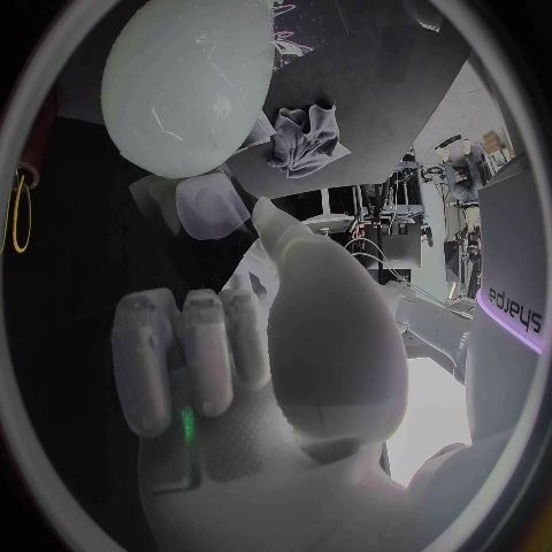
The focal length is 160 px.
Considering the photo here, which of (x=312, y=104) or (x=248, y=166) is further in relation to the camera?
(x=248, y=166)

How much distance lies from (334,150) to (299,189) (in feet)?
1.00

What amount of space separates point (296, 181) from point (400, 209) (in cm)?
113.2

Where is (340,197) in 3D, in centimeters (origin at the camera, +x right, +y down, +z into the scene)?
(108.1, -99.2, 218.4)

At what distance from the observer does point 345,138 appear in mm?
311

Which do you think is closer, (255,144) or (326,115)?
(326,115)

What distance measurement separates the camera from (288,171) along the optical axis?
427 millimetres

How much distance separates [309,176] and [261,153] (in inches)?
8.61

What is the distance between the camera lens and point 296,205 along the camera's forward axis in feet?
9.34

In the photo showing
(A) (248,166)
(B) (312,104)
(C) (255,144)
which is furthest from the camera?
(A) (248,166)

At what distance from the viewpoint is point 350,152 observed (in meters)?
0.36

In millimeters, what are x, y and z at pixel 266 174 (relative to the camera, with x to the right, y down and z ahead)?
(-21, -278, 485)

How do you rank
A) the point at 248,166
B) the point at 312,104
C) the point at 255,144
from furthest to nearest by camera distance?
the point at 248,166 > the point at 255,144 > the point at 312,104

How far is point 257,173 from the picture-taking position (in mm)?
473

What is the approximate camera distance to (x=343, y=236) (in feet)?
7.58

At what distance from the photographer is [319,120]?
0.810 feet

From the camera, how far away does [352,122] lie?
0.26 m

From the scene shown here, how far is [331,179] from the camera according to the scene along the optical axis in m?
0.54

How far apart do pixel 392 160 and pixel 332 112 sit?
1.021 ft

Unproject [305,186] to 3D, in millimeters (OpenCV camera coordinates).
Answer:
(139, -300, 604)

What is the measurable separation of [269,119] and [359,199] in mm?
1247

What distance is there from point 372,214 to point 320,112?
62.0 cm

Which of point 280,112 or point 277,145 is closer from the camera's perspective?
point 280,112
